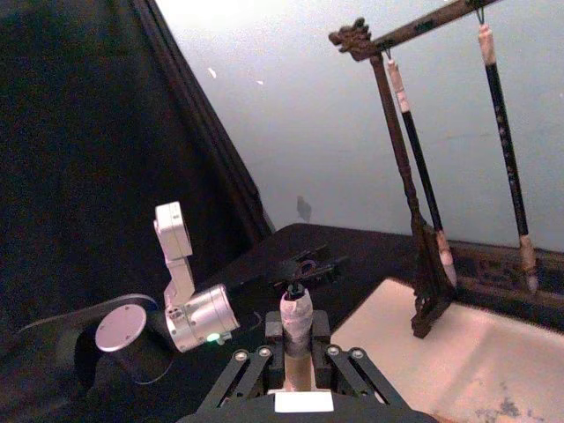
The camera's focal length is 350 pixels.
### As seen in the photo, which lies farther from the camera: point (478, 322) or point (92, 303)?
point (92, 303)

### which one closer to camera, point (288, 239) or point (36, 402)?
point (36, 402)

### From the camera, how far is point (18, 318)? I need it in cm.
roughly 73.6 centimetres

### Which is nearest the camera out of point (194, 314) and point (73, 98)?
point (194, 314)

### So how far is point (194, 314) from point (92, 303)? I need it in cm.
roughly 56.6 centimetres

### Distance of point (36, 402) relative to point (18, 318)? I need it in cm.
roughly 47.5 centimetres

